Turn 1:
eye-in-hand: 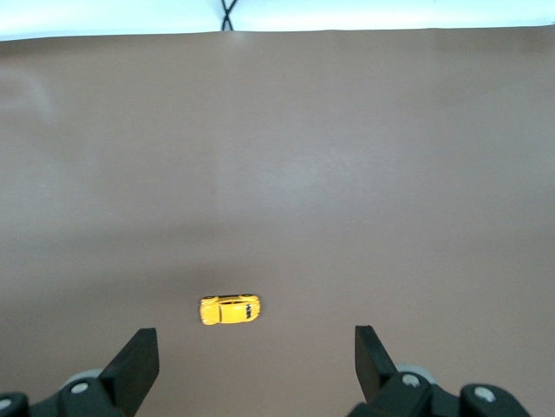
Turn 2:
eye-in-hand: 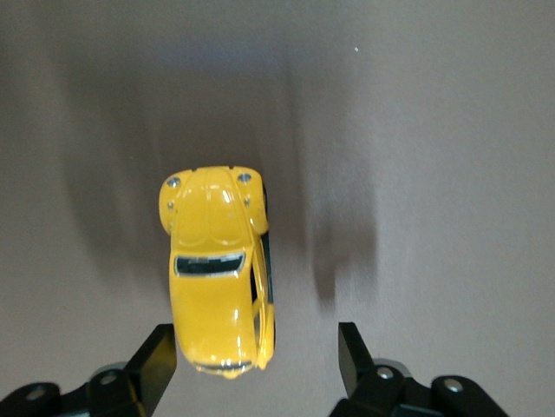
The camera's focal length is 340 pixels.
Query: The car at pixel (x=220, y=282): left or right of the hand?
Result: left
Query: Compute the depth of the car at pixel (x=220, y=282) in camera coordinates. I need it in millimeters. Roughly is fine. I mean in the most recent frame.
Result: 126 millimetres
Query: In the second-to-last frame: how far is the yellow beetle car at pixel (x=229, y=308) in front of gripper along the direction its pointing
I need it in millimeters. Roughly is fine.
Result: 406 millimetres
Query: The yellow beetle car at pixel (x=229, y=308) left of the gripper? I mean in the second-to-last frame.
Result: yep
